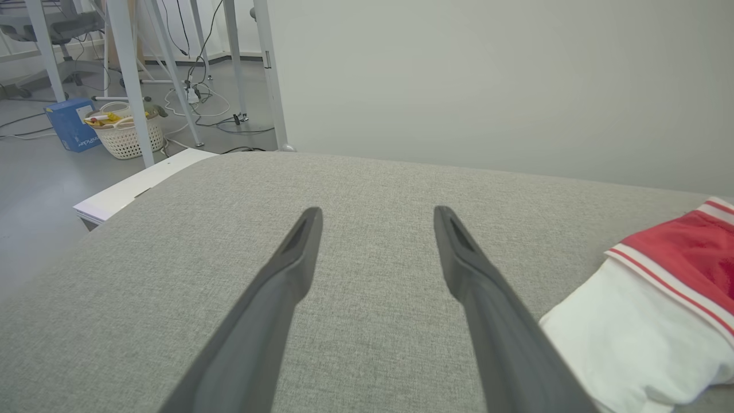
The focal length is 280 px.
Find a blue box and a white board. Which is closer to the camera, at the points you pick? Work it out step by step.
Blue box: at (71, 123), depth ≈ 111.9 cm
White board: at (137, 183), depth ≈ 67.6 cm
Comparison: 67.6 < 111.9
Closer to the camera: white board
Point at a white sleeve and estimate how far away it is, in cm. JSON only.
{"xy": [624, 339], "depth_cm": 17.5}
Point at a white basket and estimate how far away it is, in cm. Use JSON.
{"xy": [123, 132], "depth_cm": 106.2}
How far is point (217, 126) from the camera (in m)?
1.45
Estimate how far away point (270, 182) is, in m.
0.34
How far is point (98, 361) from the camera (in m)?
0.17
